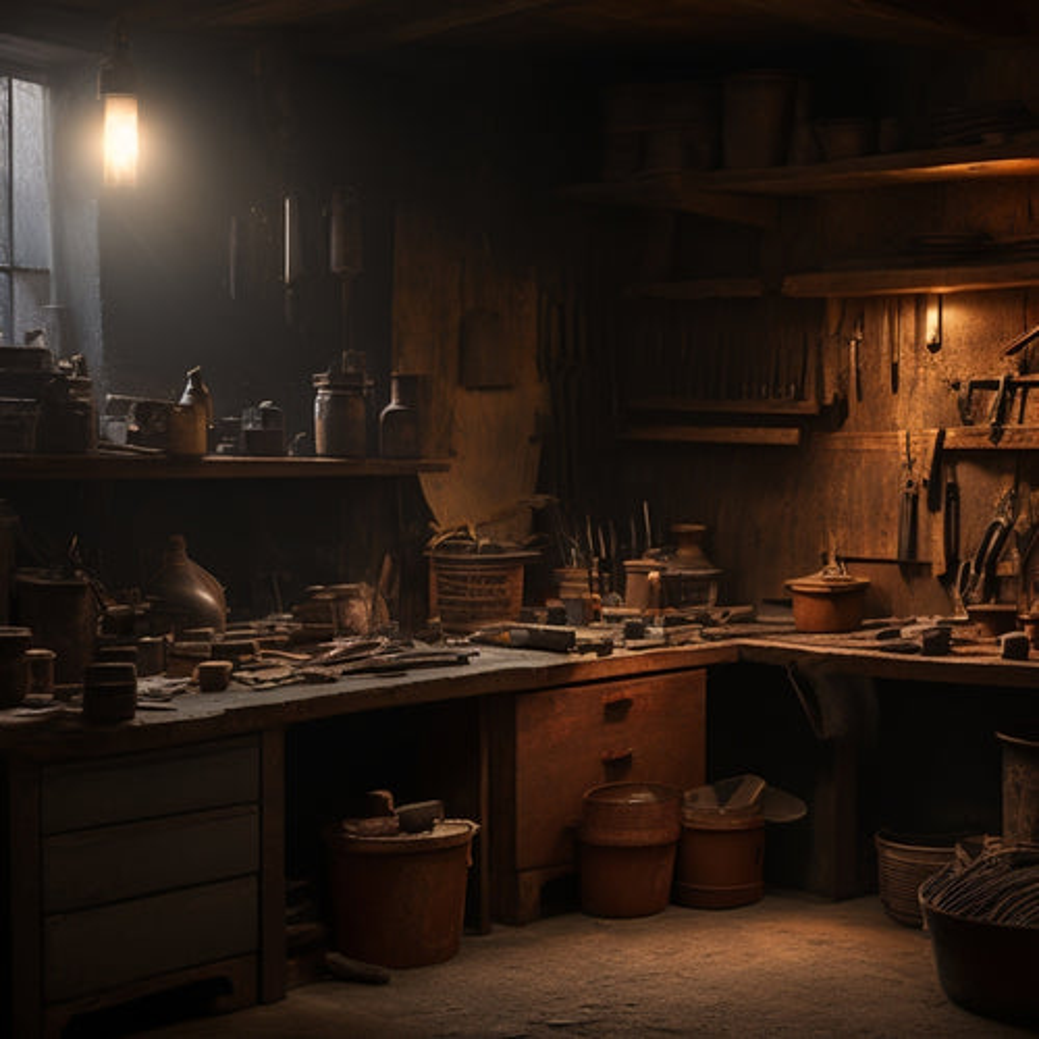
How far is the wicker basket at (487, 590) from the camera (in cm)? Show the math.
Opposite edges: (428, 557), (534, 557)
True span parallel to the image plane ≈ 37.0 cm
Span in pixels = 534 - 428 = 106 px
Focal length ≈ 1850 px
Depth = focal length × true span / span in pixels = 1850 × 37.0 / 106 = 645.8 cm
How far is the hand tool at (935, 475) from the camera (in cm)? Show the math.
Opposite edges: (938, 428), (932, 512)
True span parallel to the image plane ≈ 30.2 cm
Span in pixels = √((938 - 932)² + (512 - 428)²) = 84 px
Depth = focal length × true span / span in pixels = 1850 × 30.2 / 84 = 665.1 cm
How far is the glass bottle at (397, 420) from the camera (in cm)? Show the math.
Opposite edges: (400, 372), (400, 459)
True span parallel to the image plane ≈ 30.3 cm
Span in pixels = 459 - 372 = 87 px
Depth = focal length × true span / span in pixels = 1850 × 30.3 / 87 = 644.3 cm
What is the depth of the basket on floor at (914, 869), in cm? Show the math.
Opposite edges: (916, 836), (916, 927)
True span parallel to the image plane ≈ 29.0 cm
Span in pixels = 927 - 836 = 91 px
Depth = focal length × true span / span in pixels = 1850 × 29.0 / 91 = 589.6 cm
